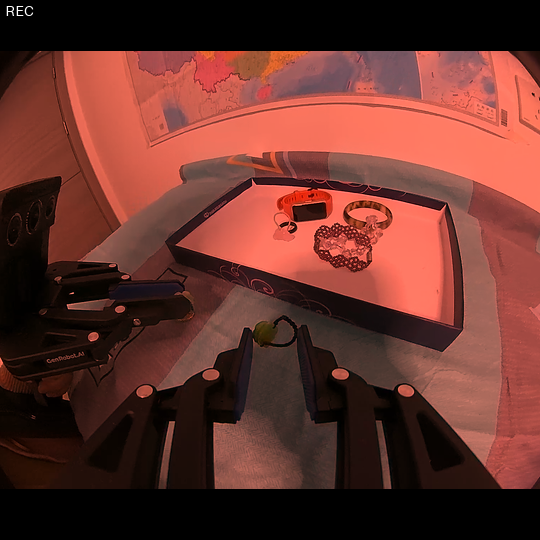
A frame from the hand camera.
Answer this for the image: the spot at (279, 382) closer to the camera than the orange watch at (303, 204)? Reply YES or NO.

YES.

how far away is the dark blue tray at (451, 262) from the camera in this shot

0.152 m.

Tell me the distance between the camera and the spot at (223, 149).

0.465 m.

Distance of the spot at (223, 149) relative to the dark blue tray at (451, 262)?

0.508 m.

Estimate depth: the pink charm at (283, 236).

0.245 m.

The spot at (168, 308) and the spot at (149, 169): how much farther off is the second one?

0.560 m.

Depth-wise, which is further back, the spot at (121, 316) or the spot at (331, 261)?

The spot at (331, 261).

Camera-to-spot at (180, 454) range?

0.039 m.

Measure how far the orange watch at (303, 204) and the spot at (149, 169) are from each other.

0.748 m.

